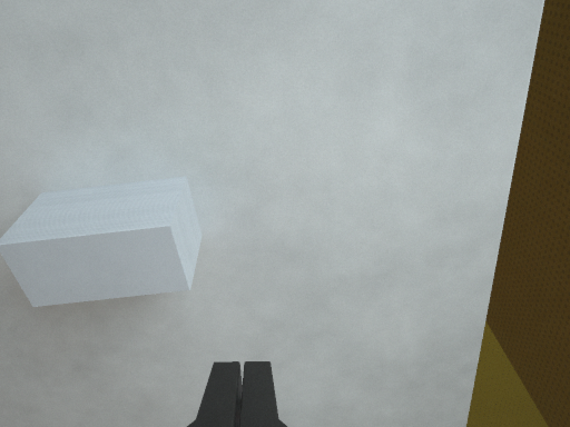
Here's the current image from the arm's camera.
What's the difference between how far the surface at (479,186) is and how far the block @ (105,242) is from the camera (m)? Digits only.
0.047

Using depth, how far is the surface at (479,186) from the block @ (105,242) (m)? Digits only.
0.196

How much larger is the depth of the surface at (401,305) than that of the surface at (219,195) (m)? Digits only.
0.052

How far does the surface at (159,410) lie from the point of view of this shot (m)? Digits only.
0.333

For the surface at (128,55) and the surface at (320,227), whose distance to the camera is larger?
surface at (320,227)

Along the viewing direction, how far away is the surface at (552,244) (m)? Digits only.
0.704

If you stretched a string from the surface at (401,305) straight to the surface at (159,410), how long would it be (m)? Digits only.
0.208

